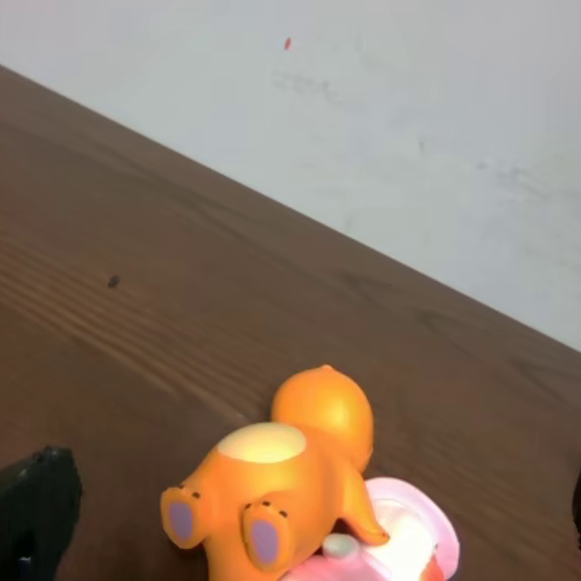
<question>What is the current distance between the fingertips and the pink-white toy at (x=417, y=557)?</question>
<answer>17.2 cm.</answer>
<question>Determine the left-right offset of the orange toy at (x=270, y=491) from the fingertips.</question>
<answer>1.9 cm left.</answer>
<question>How far does the hand have to reach forward to get level with the orange toy at (x=270, y=491)?</question>
<answer>8.4 cm.</answer>
<question>up or down in the cam view to aim at the orange toy at (x=270, y=491)</question>
<answer>Down.</answer>
